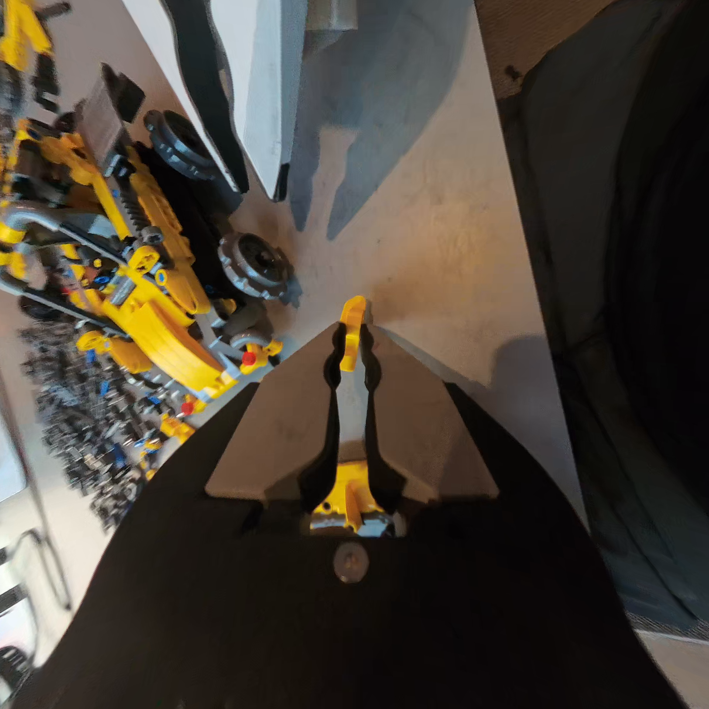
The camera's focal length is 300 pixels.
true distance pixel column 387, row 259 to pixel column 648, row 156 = 14.3 cm
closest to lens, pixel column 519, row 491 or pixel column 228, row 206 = pixel column 519, row 491
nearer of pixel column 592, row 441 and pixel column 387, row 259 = pixel column 387, row 259
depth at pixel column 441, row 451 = 7.3 cm
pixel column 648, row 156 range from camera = 15.2 cm
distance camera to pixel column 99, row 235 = 16.2 cm
